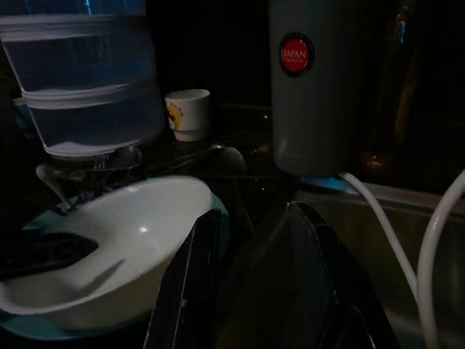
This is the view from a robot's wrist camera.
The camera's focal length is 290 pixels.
the small white cup width: 8 cm
the white bowl vs the small white cup closest: the white bowl
spatial distance the white bowl near (x=139, y=223) to the small white cup near (x=187, y=105): 29 cm
